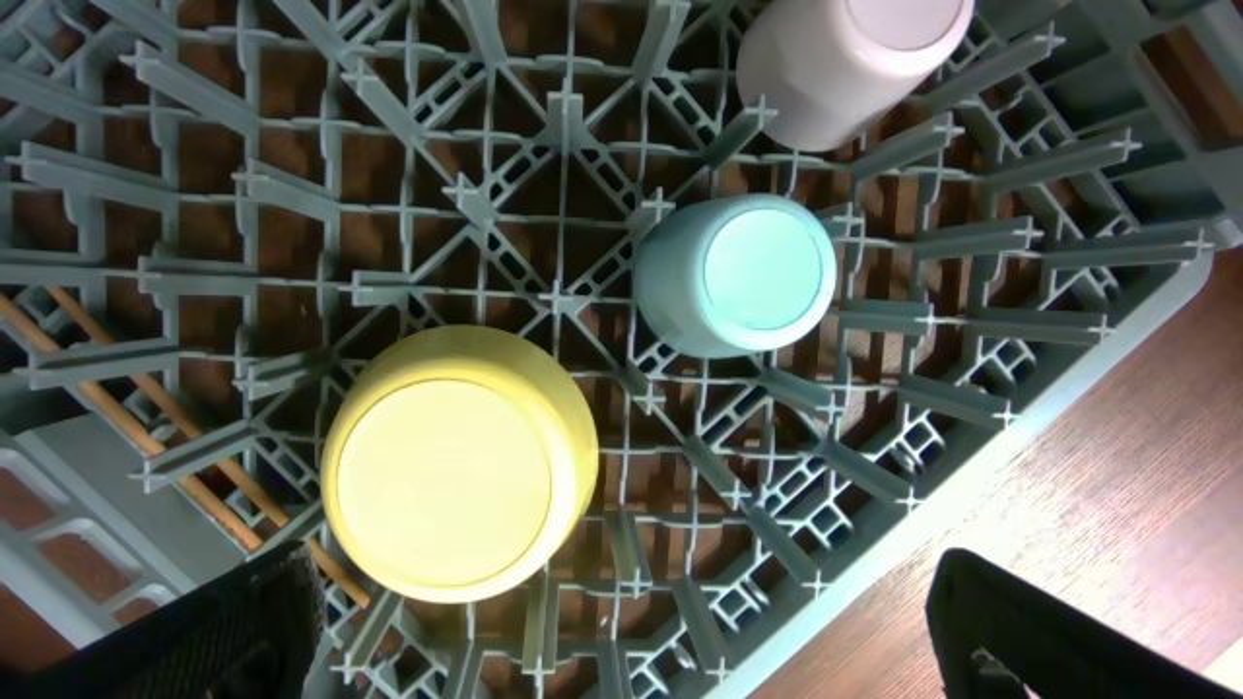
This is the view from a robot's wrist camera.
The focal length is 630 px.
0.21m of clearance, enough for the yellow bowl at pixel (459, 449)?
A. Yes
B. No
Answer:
A.
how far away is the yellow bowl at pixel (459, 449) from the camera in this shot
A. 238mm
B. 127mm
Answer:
A.
